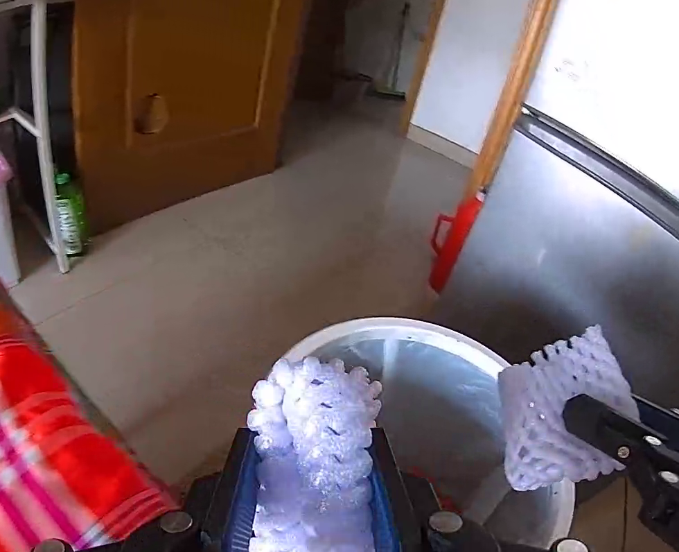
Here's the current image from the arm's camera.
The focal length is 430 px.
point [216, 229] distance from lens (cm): 126.6
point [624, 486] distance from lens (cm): 81.1
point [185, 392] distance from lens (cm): 79.5
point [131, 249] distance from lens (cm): 110.0
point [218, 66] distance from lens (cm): 115.6
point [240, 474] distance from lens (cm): 8.6
